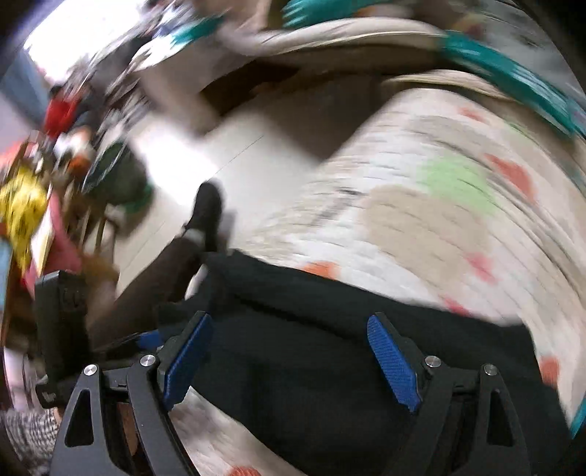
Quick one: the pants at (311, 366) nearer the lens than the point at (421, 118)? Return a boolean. true
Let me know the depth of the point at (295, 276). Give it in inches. Estimated at 6.9 inches.
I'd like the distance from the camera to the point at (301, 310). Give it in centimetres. Somewhere near 15.8 centimetres.
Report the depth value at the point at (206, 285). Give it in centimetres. It's roughly 19.8 centimetres from the lens.
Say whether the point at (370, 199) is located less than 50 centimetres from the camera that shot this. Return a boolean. true
